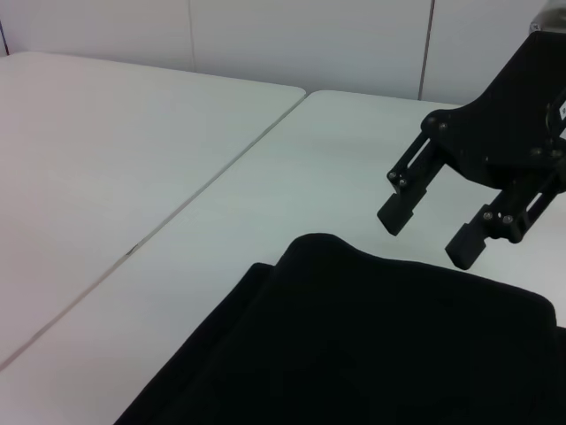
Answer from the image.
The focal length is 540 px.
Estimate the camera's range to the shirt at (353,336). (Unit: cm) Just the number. 35.7
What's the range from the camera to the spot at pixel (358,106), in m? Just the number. 0.767
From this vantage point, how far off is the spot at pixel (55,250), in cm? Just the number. 46.6
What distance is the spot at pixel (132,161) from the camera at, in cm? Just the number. 61.2
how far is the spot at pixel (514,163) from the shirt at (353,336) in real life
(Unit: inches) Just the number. 5.8
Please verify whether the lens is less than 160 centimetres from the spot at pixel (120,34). yes
